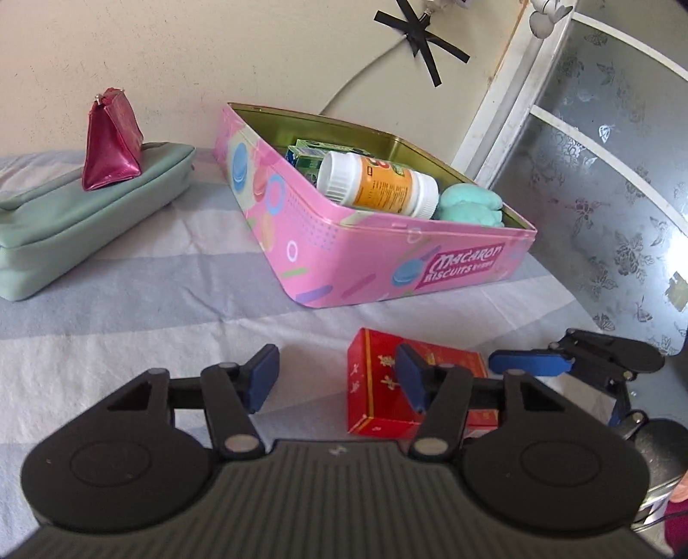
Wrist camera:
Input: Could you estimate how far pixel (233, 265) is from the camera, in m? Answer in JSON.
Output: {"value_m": 0.212}
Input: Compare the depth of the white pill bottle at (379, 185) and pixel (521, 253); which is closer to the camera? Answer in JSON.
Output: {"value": "white pill bottle at (379, 185)"}
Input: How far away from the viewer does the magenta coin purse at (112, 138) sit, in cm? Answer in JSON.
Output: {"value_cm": 18.4}
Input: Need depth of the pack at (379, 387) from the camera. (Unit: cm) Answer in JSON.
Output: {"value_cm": 13.5}
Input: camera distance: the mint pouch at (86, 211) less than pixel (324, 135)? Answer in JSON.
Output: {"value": true}
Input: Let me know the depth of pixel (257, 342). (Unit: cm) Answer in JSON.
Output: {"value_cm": 17.1}
